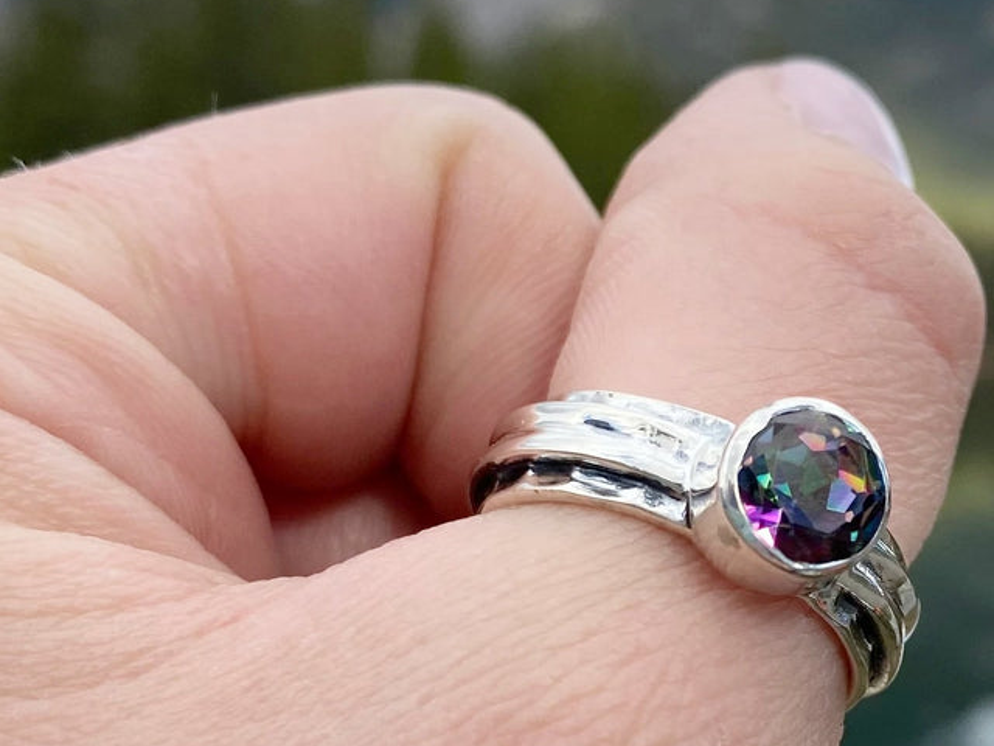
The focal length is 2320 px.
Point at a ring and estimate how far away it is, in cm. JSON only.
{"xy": [732, 501], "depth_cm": 10.8}
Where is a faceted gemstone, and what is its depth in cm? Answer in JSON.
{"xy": [811, 487], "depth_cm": 11.1}
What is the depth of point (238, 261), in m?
0.142
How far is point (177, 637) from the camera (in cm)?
11.0
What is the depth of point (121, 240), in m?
0.135
